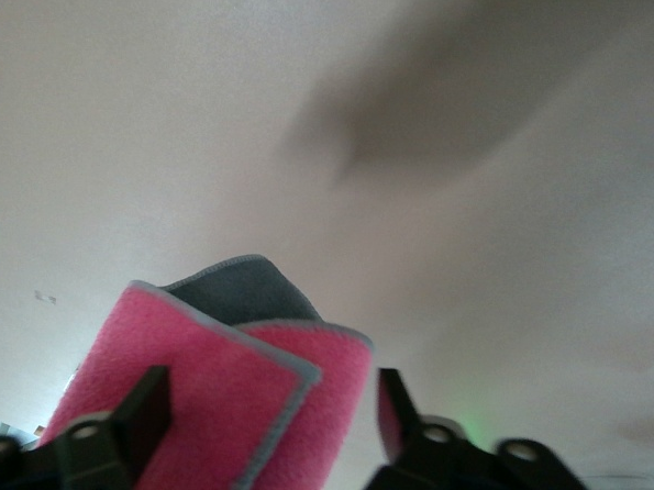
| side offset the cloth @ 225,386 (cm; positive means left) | 1.7 |
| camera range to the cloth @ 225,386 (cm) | 14.9 |
